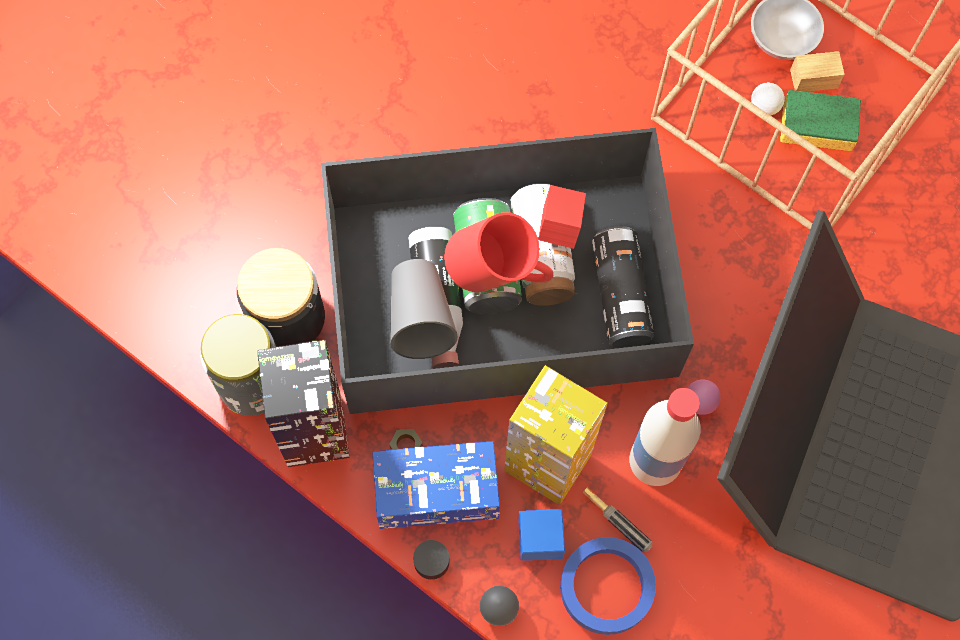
Between the point at column 620, row 309 and the point at column 395, row 582, the one closer to the camera is the point at column 620, row 309.
The z-distance from the camera to the block at column 817, row 71 is 1.80 m.
The range from the camera to the point at column 289, row 152 is 1.80 m.
The distance from the camera to the bowl at column 787, row 27 is 1.86 m.
The distance between the lens and the mug at column 500, row 252 is 1.68 m.
The direct distance between the laptop at column 854, row 437 and the mug at column 500, row 252 works out to 0.45 m.
The laptop at column 854, row 437 lies at roughly 1.67 m from the camera.
